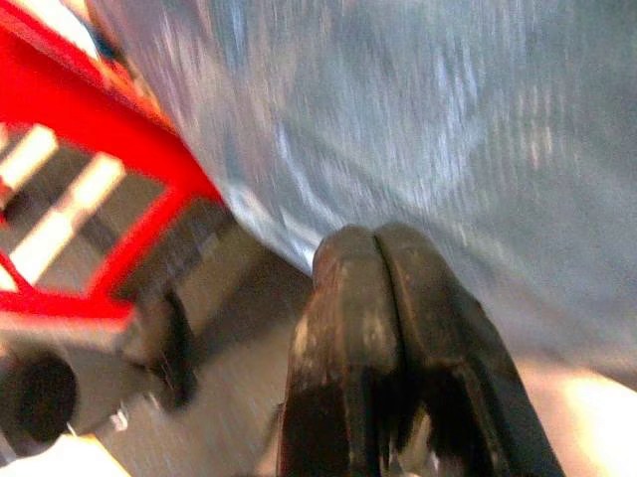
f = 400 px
Find the depth of the spot at pixel [497, 100]. [inches]
4.8
what is distance of the spot at pixel [283, 214] to the camera
[inches]
10.6
Determine whether the spot at pixel [394, 450] is positioned farther from the camera than the spot at pixel [13, 165]. True or false?
False.
the spot at pixel [352, 304] further from lens than the spot at pixel [191, 347]
True or false?
False.
Range to the spot at pixel [233, 407], in inches?
25.8
